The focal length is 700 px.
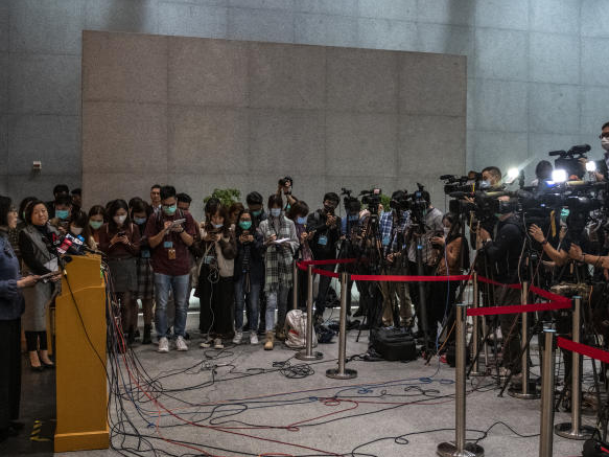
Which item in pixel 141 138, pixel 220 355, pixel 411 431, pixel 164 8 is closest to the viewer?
pixel 411 431

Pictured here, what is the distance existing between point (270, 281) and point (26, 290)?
2.46m

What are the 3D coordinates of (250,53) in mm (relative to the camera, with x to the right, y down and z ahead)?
(-765, -2452, 9752)

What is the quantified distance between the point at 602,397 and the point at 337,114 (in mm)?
5949

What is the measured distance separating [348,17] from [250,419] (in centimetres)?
952

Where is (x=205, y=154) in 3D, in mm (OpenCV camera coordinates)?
(-1371, -1025, 9601)

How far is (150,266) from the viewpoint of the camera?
7472mm

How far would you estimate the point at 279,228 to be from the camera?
7574 millimetres

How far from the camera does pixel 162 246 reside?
276 inches

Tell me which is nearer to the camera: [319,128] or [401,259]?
[401,259]

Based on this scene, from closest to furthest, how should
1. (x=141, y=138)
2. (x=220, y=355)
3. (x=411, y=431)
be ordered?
(x=411, y=431) → (x=220, y=355) → (x=141, y=138)

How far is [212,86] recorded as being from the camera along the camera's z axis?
960 cm

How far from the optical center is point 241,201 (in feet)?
32.6

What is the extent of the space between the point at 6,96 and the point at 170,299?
4.88 metres

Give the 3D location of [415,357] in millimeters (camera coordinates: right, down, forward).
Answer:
(1065, 1235, 6739)

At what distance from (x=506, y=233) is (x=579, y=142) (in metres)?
8.86

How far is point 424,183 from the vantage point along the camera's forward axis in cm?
1046

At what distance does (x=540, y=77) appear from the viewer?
13.7m

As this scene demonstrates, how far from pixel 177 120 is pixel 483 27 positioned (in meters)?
6.95

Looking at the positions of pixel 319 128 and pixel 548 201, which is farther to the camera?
pixel 319 128

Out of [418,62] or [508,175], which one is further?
[508,175]

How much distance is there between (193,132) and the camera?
31.3ft

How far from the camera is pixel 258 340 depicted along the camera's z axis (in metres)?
7.59
